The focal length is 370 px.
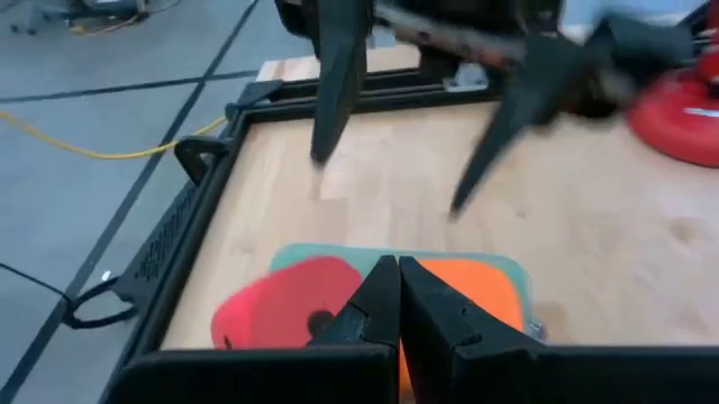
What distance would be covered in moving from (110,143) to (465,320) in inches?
97.91

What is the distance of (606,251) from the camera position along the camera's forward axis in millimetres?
314

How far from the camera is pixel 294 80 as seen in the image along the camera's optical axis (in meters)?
0.56

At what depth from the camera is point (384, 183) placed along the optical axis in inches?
16.04

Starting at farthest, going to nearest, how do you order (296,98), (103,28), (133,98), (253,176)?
(103,28) > (133,98) > (296,98) > (253,176)

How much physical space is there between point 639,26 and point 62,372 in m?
1.68

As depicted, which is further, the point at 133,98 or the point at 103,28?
the point at 103,28

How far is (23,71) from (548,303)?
406.3 cm

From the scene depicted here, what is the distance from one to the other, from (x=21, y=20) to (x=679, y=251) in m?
5.24

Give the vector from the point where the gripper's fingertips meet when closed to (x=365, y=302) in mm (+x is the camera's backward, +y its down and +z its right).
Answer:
(35, 1, -9)

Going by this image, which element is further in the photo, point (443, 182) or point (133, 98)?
point (133, 98)

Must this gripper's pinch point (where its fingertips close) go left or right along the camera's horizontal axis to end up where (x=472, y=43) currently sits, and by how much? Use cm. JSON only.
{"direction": "right", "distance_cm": 4.2}

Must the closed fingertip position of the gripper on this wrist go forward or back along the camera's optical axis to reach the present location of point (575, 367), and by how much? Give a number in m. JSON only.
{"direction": "back", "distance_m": 0.074}

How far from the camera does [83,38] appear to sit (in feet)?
10.42

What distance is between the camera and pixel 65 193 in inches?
71.80

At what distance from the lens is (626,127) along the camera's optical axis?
0.40 metres

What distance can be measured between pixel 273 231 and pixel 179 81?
2451mm

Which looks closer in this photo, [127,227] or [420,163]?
[420,163]

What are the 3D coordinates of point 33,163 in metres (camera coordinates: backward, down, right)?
(-2.042, -0.241, -1.867)

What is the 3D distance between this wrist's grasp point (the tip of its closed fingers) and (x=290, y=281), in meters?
0.11

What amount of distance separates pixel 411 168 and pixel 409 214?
0.07 m

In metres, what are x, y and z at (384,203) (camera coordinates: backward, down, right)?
(-0.388, -0.002, 0.024)

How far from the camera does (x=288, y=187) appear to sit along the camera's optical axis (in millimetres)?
426

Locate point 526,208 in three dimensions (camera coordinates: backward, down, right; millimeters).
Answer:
(-356, 2, 161)

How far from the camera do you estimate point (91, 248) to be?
1549mm

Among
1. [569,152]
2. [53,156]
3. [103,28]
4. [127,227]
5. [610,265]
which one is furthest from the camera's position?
[103,28]

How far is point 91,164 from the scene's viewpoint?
1.95m
